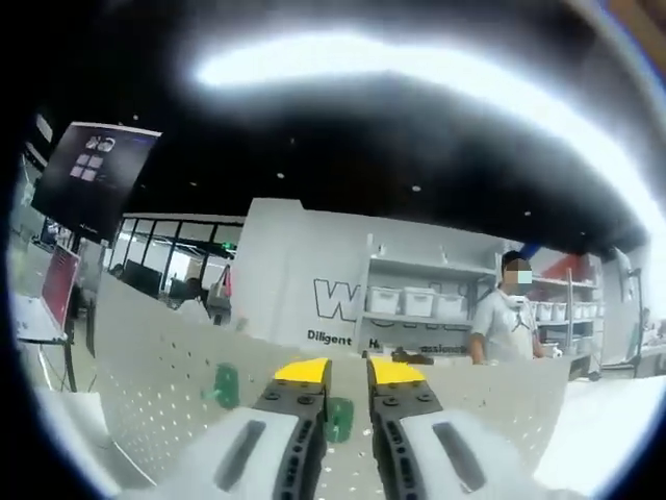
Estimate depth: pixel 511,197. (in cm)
approximately 218.4 centimeters
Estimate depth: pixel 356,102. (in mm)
approximately 1593 millimeters
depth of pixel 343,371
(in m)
approximately 0.157 meters
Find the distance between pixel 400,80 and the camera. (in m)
approximately 1.326 meters
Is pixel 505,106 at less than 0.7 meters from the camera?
no
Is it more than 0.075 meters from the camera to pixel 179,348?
yes
